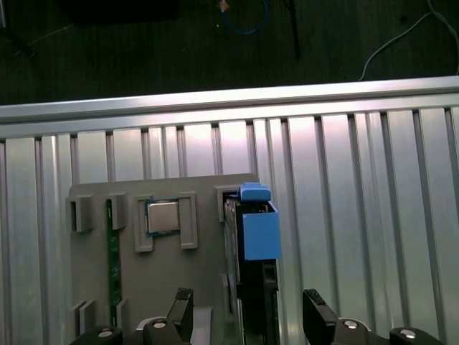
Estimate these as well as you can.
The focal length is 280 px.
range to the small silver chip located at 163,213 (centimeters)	29.7
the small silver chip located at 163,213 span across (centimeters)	3.2
